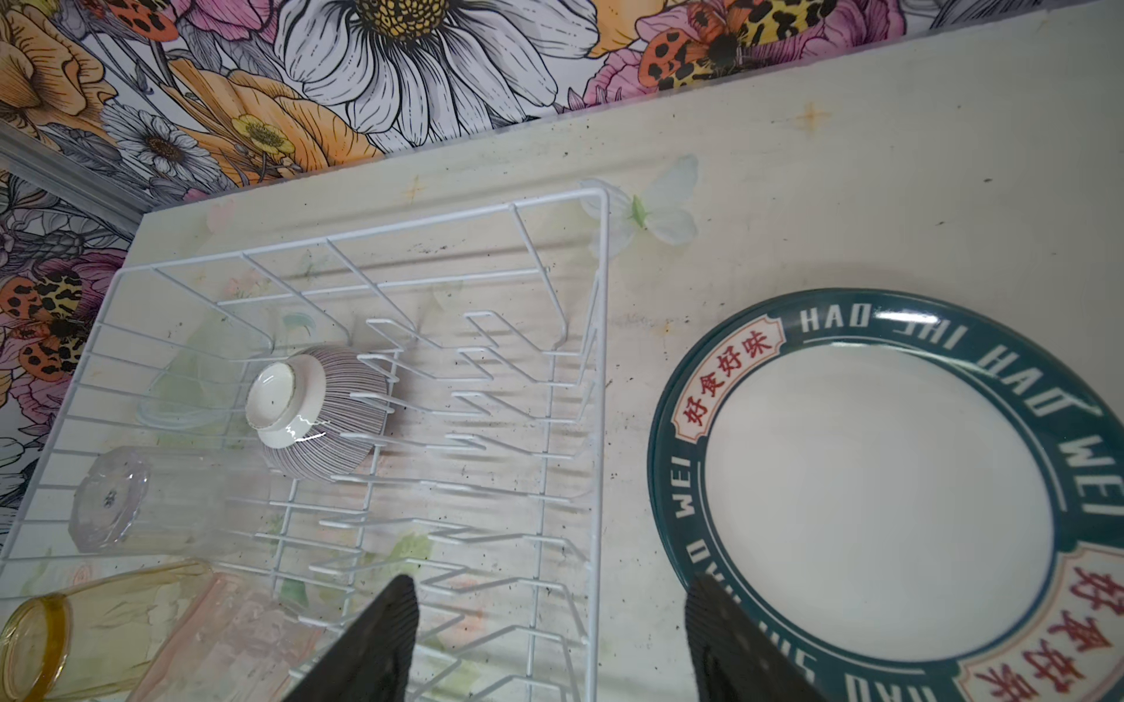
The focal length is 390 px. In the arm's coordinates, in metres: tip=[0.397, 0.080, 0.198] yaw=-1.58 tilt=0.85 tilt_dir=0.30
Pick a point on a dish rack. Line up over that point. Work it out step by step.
Dish rack: pixel (462, 298)
Spot straight below the gripper: (639, 544)
Gap right in the picture ≈ -0.148 m
Gap up in the picture ≈ 0.198 m
Picture right, in the arm's axes = (cos(yaw), sin(yaw)) = (cos(-1.58), sin(-1.58)) = (-0.009, -1.000)
Picture up, in the arm's axes = (-sin(yaw), cos(yaw)) = (1.000, -0.009)
Move = gap right × picture right + gap up × picture up = -0.148 × (-0.009, -1.000) + 0.198 × (1.000, -0.009) = (0.199, 0.146) m
New position = tip + move = (0.397, 0.080) + (0.199, 0.146) = (0.596, 0.226) m
Distance to move = √(0.199² + 0.146²) = 0.247 m
Lined up before moving (within 0.02 m)? 0.247 ≥ 0.02, so no
